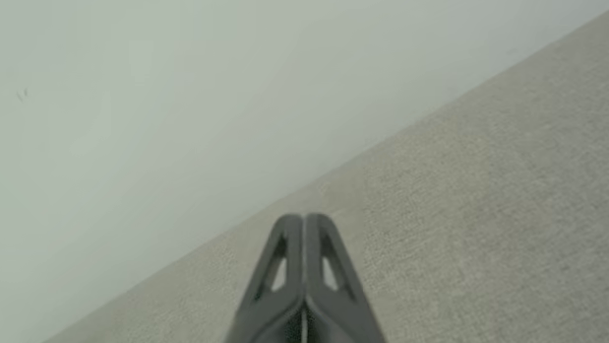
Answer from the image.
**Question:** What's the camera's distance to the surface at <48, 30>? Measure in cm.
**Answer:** Roughly 61.2 cm

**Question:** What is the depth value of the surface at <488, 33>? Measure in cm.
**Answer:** Roughly 59.5 cm

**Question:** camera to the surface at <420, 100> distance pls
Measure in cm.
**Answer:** Roughly 63.2 cm

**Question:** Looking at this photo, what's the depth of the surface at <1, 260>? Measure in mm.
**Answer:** Roughly 776 mm

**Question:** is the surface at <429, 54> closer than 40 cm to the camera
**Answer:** No

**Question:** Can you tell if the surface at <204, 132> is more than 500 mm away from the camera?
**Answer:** Yes

